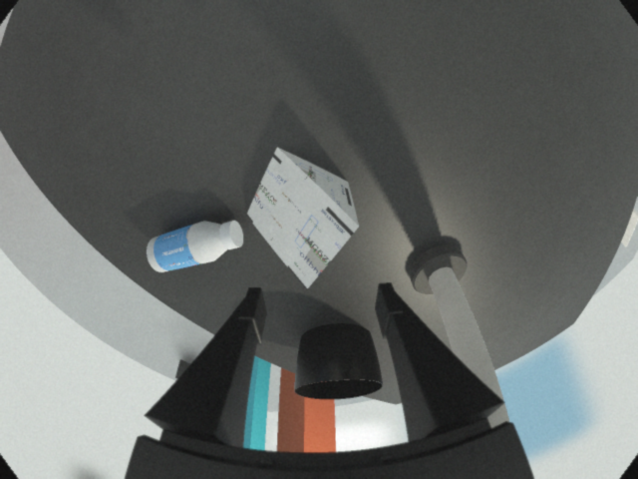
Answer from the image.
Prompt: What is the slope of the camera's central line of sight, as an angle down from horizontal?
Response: Approximately 50 degrees

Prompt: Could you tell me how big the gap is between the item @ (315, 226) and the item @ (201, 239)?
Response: Approximately 0.013m

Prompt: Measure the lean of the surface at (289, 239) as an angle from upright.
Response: Approximately 46 degrees

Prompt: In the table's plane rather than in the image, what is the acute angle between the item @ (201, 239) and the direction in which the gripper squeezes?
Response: Approximately 14 degrees

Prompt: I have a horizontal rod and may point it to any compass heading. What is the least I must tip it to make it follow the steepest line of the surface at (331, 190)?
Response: Approximately 90 degrees

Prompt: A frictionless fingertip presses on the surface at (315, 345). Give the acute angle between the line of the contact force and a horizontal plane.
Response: Approximately 6 degrees

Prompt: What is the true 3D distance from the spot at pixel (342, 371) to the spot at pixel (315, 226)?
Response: Approximately 0.265m

